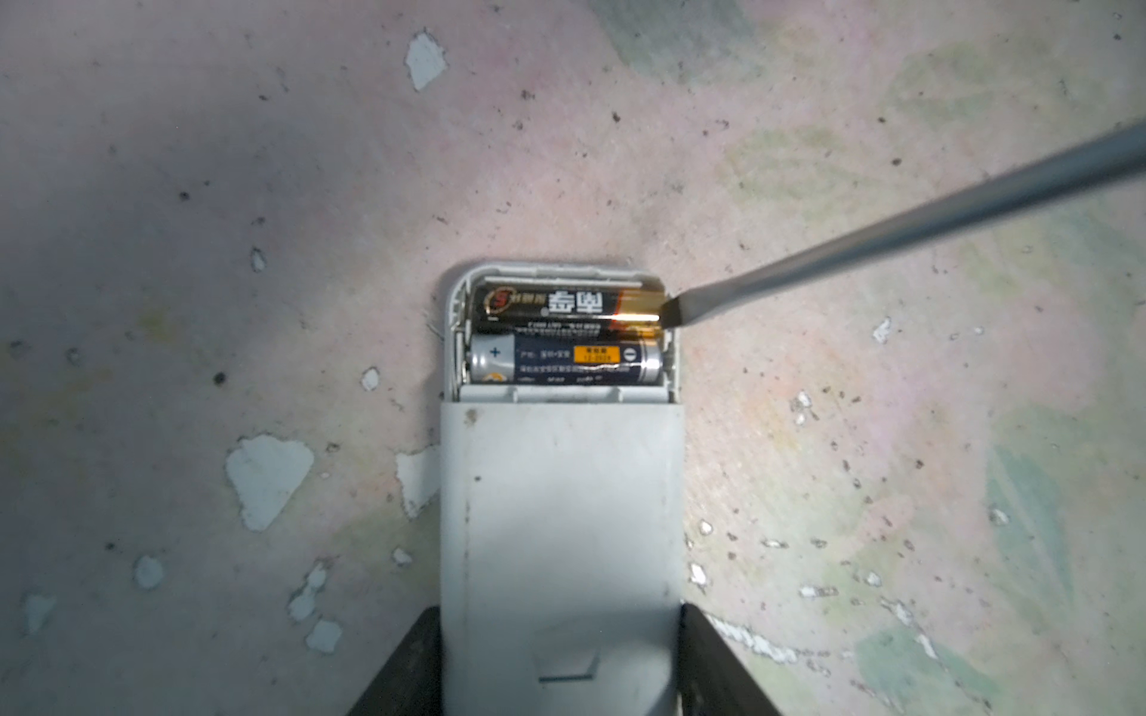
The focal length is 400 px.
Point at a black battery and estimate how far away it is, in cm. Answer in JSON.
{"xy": [507, 359], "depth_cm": 8.8}
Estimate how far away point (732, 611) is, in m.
0.107
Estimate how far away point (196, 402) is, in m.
0.092
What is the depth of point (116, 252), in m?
0.090
